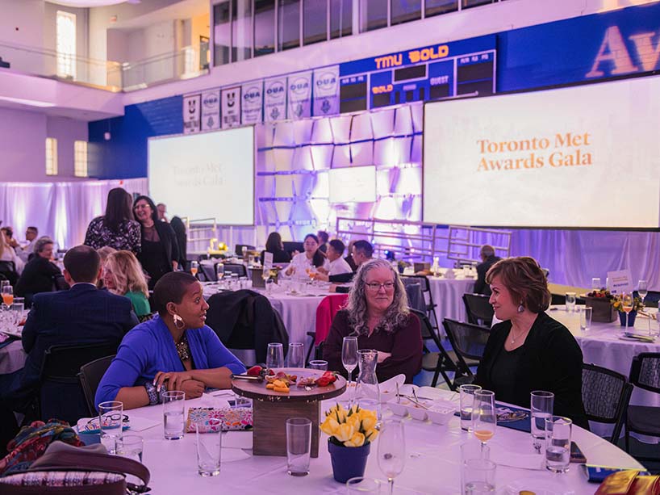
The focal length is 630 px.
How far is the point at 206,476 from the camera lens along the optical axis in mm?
1712

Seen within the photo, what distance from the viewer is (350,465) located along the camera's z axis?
1.67m

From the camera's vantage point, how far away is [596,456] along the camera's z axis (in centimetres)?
189

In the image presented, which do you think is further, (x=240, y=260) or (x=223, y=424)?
(x=240, y=260)

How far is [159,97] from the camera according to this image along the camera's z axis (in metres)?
17.7

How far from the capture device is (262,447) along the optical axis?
1866mm

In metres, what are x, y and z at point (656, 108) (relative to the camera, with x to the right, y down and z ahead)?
(4.65, -1.98, 9.03)

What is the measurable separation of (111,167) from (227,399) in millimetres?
18691

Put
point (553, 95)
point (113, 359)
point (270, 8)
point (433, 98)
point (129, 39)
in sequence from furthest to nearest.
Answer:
1. point (129, 39)
2. point (270, 8)
3. point (433, 98)
4. point (553, 95)
5. point (113, 359)

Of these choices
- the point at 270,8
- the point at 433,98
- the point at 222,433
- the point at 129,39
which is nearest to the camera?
the point at 222,433

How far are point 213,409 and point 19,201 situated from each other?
18.7m

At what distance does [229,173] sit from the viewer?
51.2 ft

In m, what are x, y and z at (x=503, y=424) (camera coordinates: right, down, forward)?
(0.60, 0.61, 2.20)

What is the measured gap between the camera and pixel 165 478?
5.55ft

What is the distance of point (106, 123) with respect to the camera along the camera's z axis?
64.8ft

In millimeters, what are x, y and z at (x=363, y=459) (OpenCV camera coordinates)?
(89, 564, 1684)

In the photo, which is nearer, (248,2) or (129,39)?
(248,2)

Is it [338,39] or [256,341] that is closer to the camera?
[256,341]

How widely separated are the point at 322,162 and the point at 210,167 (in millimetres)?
3291

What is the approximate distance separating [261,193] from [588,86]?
8187 millimetres

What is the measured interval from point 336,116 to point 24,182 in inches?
419

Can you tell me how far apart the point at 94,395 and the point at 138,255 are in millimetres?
3729

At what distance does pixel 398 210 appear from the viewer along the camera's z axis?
42.1 feet
